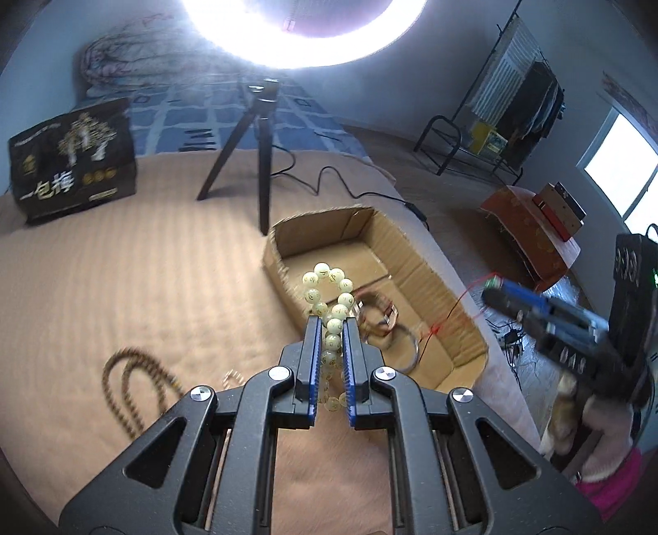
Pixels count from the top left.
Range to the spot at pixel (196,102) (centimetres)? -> 58.0 cm
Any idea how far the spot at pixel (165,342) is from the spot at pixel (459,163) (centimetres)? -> 251.7 cm
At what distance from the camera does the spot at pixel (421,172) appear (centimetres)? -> 155.2 cm
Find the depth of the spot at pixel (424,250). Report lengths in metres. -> 0.444 m
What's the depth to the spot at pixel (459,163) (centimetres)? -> 205.4 cm
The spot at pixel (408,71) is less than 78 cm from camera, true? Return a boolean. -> false
